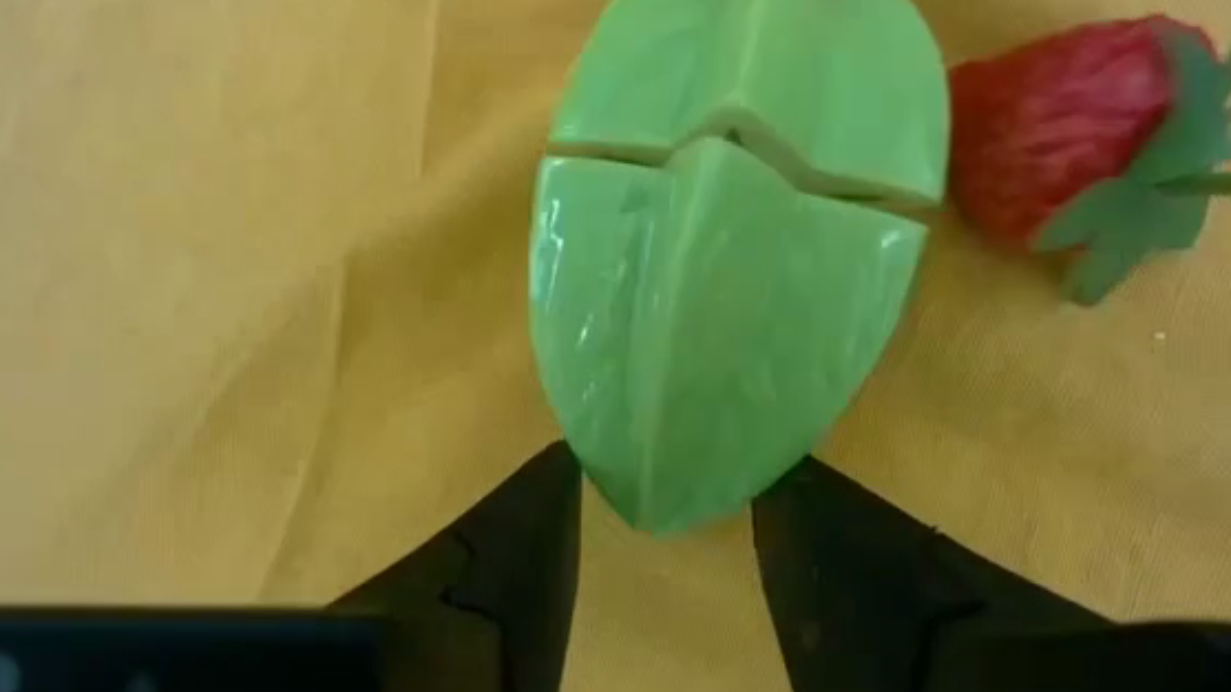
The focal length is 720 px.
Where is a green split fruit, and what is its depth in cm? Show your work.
Location: (732, 246)
Edge pixels: (537, 178), (907, 298)
Apparent span = √((907 - 537)² + (298 - 178)²) = 389 px
Real span ≈ 4.6 cm
Distance from the camera = focal length · real span / apparent span = 720 · 4.6 / 389 = 8.5 cm
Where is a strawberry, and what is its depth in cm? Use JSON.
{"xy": [1064, 124], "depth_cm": 9.0}
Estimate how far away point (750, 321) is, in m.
0.080
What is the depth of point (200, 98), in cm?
13.3
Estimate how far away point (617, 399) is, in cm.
8.4
